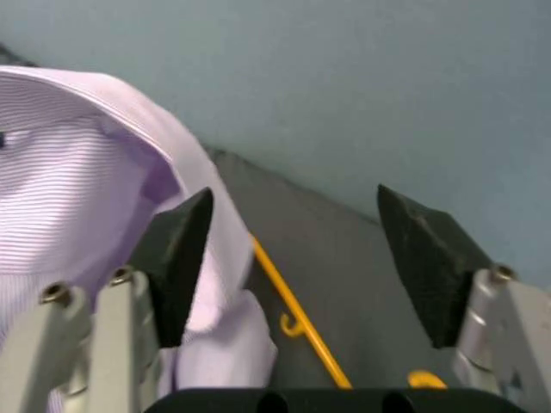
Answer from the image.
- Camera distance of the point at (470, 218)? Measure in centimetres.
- 37.3 centimetres.
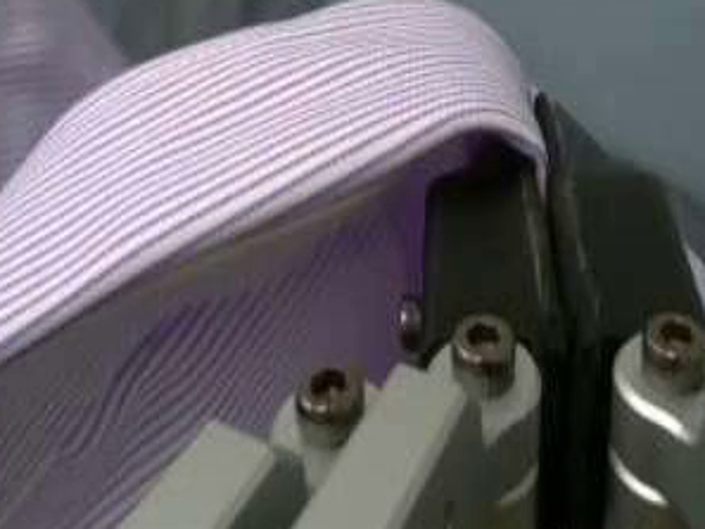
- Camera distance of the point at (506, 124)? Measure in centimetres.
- 11.9 centimetres.
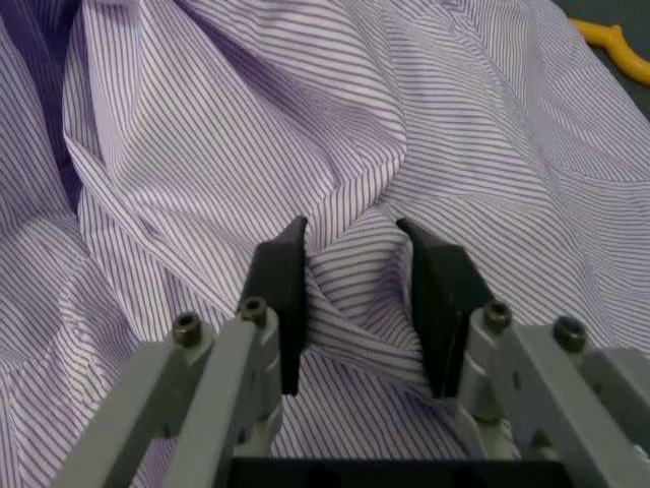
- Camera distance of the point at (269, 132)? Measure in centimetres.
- 15.9 centimetres.
